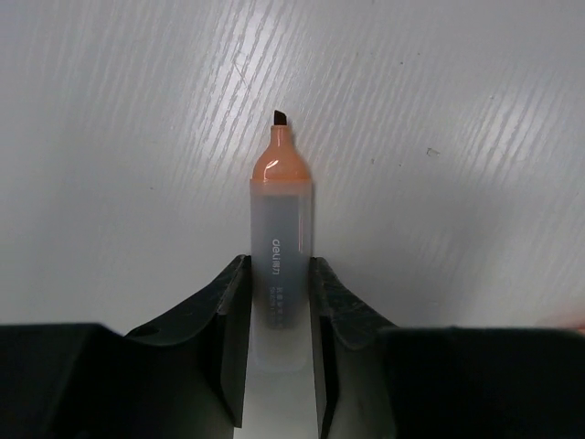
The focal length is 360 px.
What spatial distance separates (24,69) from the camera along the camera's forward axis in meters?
0.139

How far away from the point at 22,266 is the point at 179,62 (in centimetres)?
10.9

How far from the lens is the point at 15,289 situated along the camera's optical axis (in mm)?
153

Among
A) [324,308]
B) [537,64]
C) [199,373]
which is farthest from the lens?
[537,64]

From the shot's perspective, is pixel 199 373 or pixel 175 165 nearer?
pixel 199 373

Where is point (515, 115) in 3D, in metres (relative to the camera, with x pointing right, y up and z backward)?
(0.083, 0.041, -0.133)

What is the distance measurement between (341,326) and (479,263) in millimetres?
92

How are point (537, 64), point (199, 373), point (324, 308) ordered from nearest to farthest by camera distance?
point (199, 373) → point (324, 308) → point (537, 64)

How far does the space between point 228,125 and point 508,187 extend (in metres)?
0.111

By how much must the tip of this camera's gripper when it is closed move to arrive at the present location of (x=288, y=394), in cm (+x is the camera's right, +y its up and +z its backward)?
(0.3, -5.8, -0.6)

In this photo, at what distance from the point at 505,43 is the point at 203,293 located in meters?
0.137

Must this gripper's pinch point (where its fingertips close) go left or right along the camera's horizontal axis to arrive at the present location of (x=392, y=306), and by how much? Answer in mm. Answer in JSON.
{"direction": "right", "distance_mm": 46}

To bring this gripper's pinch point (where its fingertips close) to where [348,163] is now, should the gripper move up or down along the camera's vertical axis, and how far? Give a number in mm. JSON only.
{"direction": "up", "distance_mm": 40}

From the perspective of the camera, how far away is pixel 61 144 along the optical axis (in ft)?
0.467

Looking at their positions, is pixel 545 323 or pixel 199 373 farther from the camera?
pixel 545 323

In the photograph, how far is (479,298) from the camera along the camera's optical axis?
0.475 ft

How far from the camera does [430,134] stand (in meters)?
0.136

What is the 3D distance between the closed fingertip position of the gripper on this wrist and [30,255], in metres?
0.107

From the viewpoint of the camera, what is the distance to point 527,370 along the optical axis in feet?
0.103

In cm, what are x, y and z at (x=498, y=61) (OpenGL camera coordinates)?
(7.5, 6.0, -13.1)

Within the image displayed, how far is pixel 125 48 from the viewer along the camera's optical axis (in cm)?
13.6

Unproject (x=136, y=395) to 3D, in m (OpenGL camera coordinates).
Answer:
(-0.021, -0.023, -0.047)

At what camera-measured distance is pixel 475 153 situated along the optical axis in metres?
0.136

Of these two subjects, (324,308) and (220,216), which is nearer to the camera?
(324,308)

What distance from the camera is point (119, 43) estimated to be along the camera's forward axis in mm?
135

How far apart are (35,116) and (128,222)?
0.055m

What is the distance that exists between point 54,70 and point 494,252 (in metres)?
0.188
